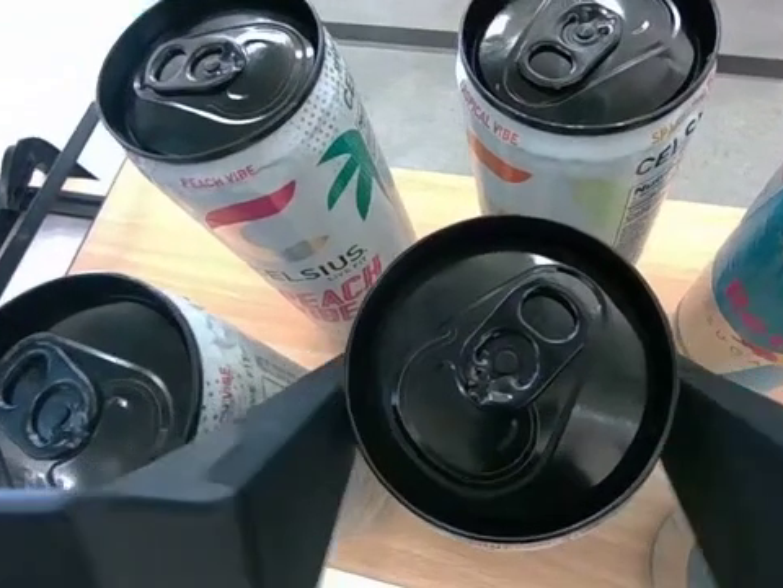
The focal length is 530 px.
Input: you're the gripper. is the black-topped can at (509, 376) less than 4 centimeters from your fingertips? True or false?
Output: true
